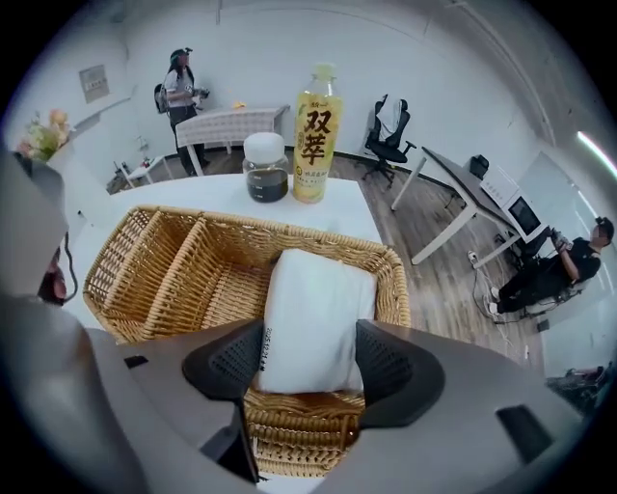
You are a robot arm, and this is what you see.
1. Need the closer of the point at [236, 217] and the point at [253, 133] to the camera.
point at [236, 217]
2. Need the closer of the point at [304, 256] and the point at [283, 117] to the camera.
point at [304, 256]
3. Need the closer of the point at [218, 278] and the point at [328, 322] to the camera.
point at [328, 322]
